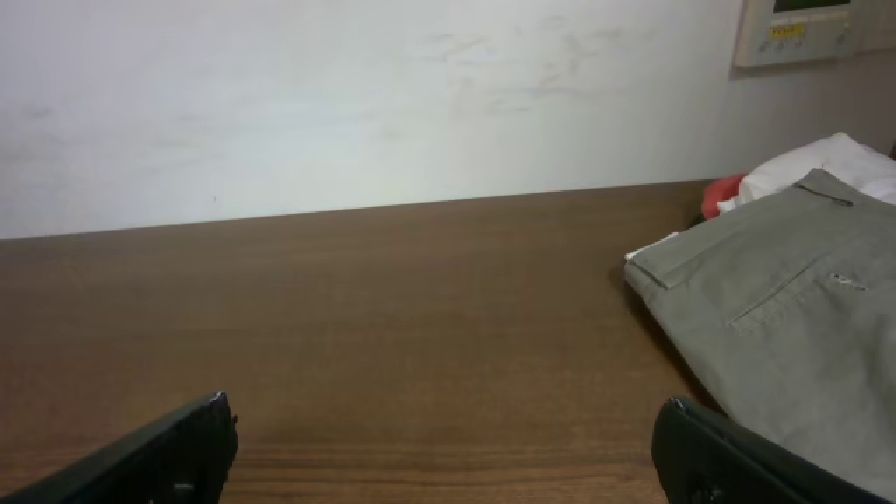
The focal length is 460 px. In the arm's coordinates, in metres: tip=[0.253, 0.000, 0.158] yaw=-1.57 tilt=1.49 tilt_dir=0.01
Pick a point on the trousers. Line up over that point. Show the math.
Trousers: pixel (784, 308)
Where the gripper would land: below the image
Error right in the image ≈ 0.226 m
Error up in the image ≈ 0.195 m
Image right, in the arm's axes = (cos(yaw), sin(yaw)) = (cos(-1.57), sin(-1.57)) = (0.001, -1.000)
Image up, in the arm's axes = (-sin(yaw), cos(yaw)) = (1.000, 0.001)
Move = error right × image right + error up × image up = 0.226 × (0.001, -1.000) + 0.195 × (1.000, 0.001) = (0.195, -0.226) m
Target = tip + move = (0.253, 0.000) + (0.195, -0.226) = (0.448, -0.226) m
Length of the move = √(0.195² + (-0.226)²) = 0.298 m
Already lined up (within 0.02 m)? 0.298 ≥ 0.02, so no
